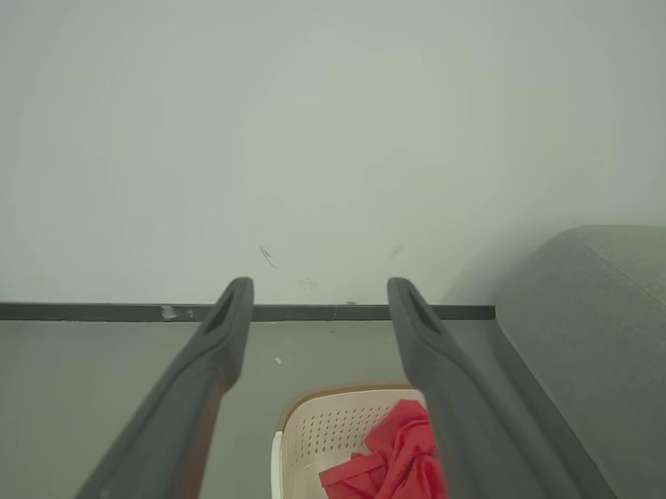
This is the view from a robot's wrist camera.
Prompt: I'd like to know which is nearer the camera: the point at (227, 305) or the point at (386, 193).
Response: It's the point at (227, 305).

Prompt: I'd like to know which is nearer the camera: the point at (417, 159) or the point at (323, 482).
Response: It's the point at (323, 482).

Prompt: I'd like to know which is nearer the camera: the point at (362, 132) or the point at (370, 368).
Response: It's the point at (362, 132).

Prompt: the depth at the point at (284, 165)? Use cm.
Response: About 54.1 centimetres.

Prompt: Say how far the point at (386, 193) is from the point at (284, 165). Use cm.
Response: Roughly 18.4 centimetres in a straight line.

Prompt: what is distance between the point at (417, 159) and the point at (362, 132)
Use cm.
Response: ~10.9 centimetres

